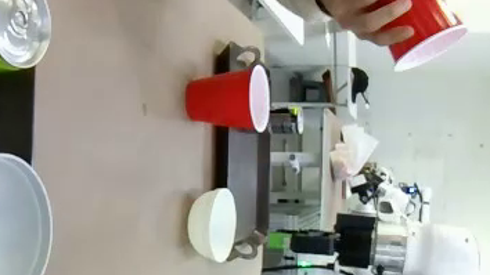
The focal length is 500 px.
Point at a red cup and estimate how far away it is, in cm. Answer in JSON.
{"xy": [231, 98], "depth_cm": 69.0}
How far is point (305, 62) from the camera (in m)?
4.401
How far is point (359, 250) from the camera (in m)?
0.747
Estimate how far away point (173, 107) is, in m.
0.699
